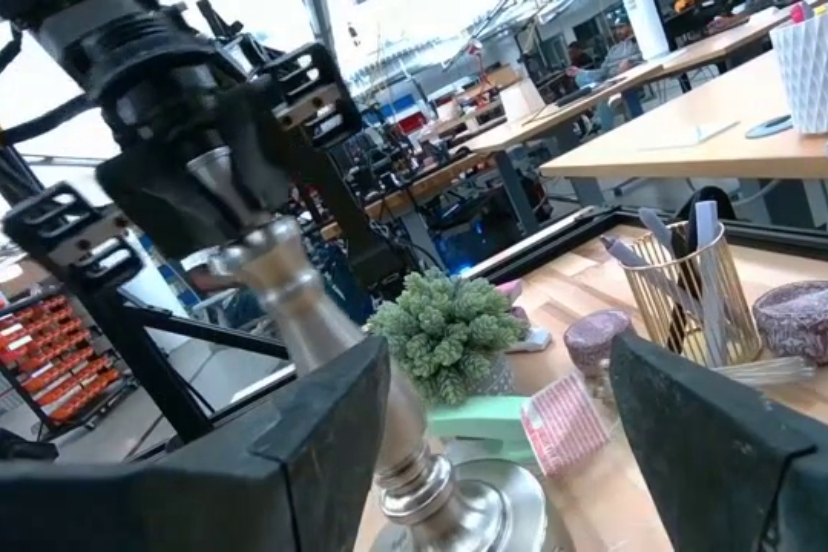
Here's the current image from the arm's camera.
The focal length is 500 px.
The straight-line distance between the gripper tips and the mottled purple disc near (808, 319) is 30.4cm.
